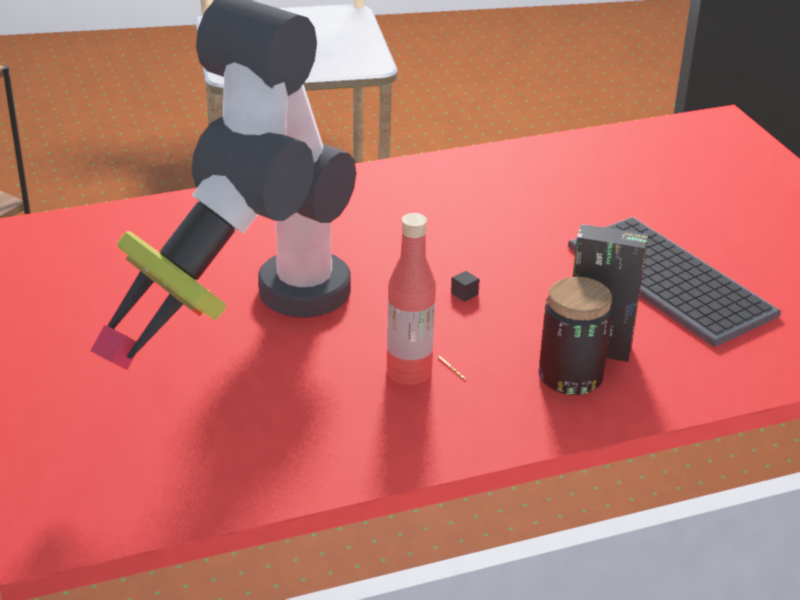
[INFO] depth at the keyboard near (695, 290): 1.95 m
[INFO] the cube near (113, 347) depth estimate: 1.61 m
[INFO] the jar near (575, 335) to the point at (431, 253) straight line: 0.39 m
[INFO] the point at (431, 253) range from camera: 2.05 m
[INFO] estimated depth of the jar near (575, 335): 1.72 m
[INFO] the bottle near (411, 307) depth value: 1.72 m
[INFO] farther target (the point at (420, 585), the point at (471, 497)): the point at (471, 497)
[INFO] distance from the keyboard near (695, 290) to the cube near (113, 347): 0.83 m
